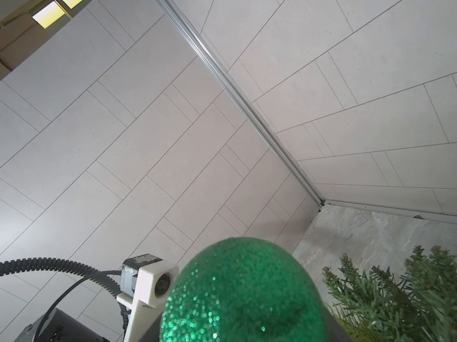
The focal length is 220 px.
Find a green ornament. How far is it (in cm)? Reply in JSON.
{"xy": [243, 317], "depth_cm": 6.4}
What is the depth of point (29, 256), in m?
0.570
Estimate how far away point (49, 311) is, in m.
0.237
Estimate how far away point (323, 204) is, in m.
0.872
